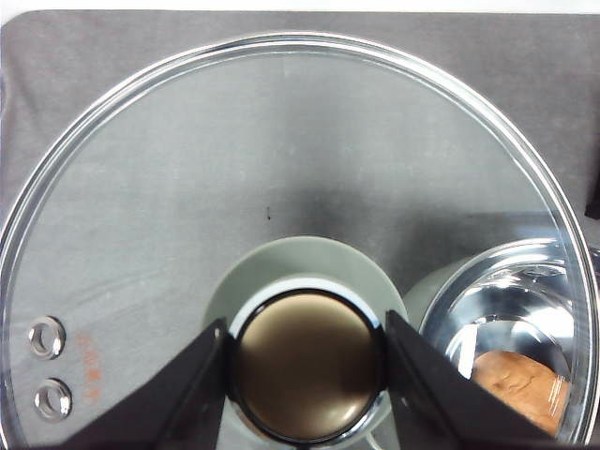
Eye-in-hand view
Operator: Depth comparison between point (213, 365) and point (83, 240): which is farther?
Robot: In this photo, of point (213, 365) and point (83, 240), the more distant one is point (83, 240).
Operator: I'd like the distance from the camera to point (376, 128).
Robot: Looking through the camera, point (376, 128) is about 0.532 m away.
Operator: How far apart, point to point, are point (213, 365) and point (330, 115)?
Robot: The Euclidean distance from point (213, 365) to point (330, 115) measures 0.468 m.
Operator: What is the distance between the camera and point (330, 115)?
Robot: Along the camera's viewing axis, point (330, 115) is 0.536 m out.
